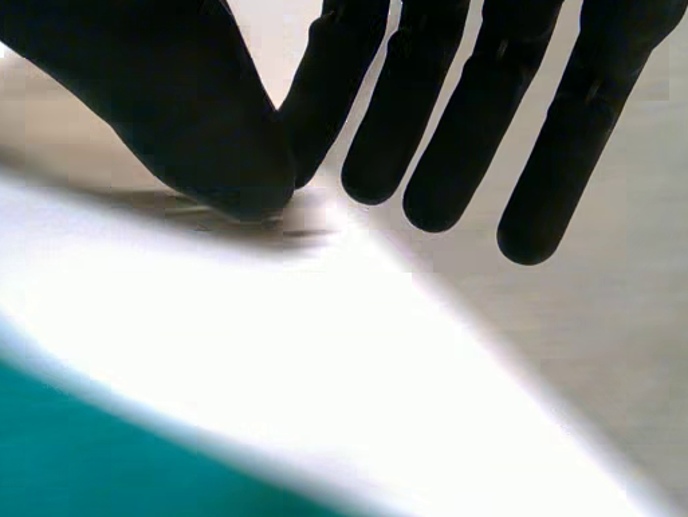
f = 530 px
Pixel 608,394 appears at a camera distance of 46 centimetres.
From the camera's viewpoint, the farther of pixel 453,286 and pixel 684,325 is pixel 453,286.
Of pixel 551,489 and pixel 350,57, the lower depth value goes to pixel 350,57.
